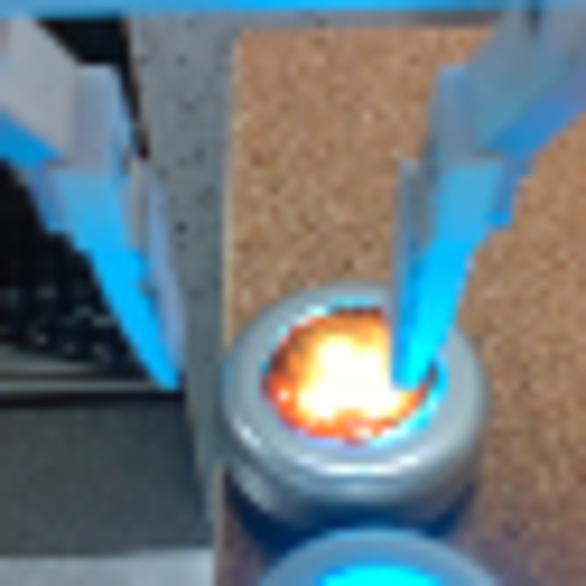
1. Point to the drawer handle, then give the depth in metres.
I can't tell, because I don't see any drawer handle.
2. So how far away from us is the lit red-orange light at (348, 386) in this picture?
The z-distance from the camera to the lit red-orange light at (348, 386) is 0.23 meters.
3. Tell me how far into the scene the surface at (32, 488) sits, measured from the camera.
The image puts the surface at (32, 488) at a depth of 1.77 meters.
4. Need the closer of the surface at (4, 460) and the surface at (348, 395) to the camera.
Of the two, the surface at (4, 460) and the surface at (348, 395), the one nearest the camera is the surface at (348, 395).
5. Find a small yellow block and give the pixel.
I can't answer that: there isn't a small yellow block in the photo.
